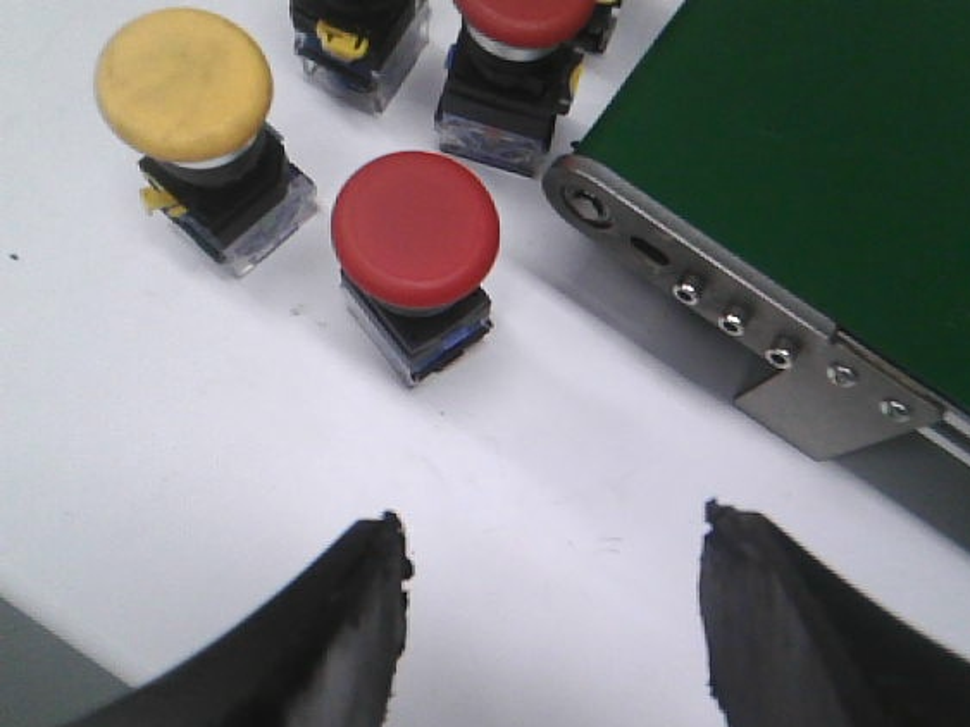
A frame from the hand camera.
Is the yellow button @ (181,76) sitting left or right of the red button @ (416,216) in the photo?
(1) left
(2) right
Answer: (1)
Considering the gripper fingers open to 0.02 metres, is the red button @ (416,216) narrow enough to fit between them?
(1) Yes
(2) No
Answer: (2)
Toward the yellow button @ (181,76) in the image: is the red button @ (416,216) moved up or down?
(1) up
(2) down
Answer: (1)
